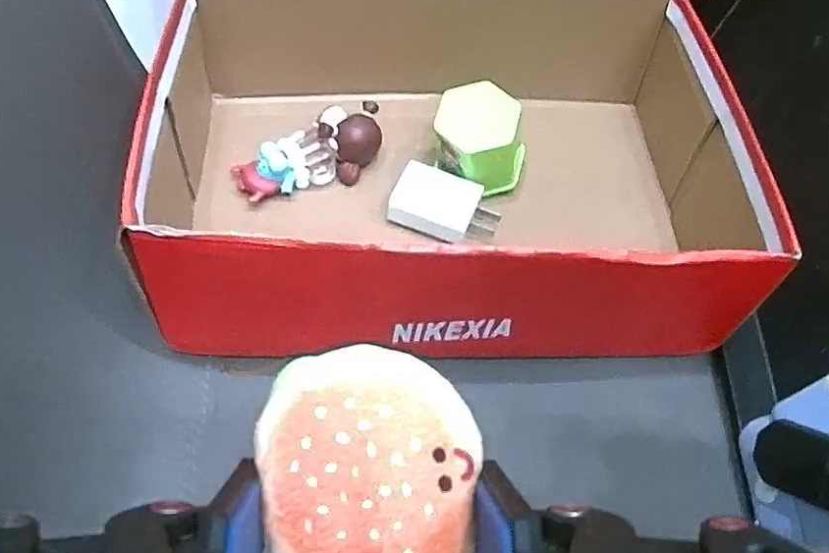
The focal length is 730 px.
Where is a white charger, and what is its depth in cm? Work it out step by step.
Position in the image: (437, 203)
Edge pixels: (394, 187), (496, 225)
Size in pixels = sqrt((496 - 394)^2 + (225 - 187)^2) = 109 px
Physical size: about 6.6 cm
Depth = focal length * physical size / size in pixels = 730 * 6.6 / 109 = 44.2 cm
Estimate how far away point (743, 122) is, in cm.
35.7
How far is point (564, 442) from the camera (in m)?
0.38
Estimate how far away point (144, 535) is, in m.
0.09
